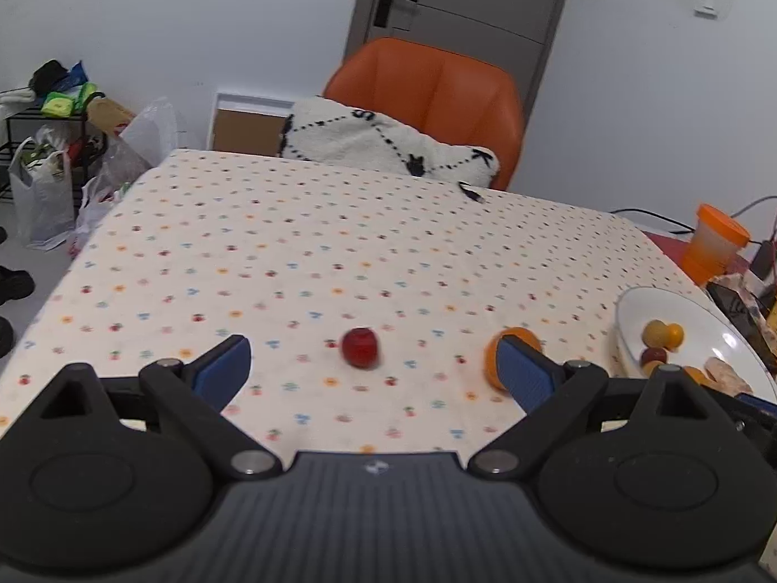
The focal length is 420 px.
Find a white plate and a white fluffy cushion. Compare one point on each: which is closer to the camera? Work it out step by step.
White plate: pixel (707, 335), depth: about 32.6 cm
White fluffy cushion: pixel (324, 131), depth: about 86.3 cm
Comparison: 32.6 < 86.3
Closer: white plate
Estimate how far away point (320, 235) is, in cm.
38.1
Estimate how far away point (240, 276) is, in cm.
30.4
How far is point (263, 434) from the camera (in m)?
0.197
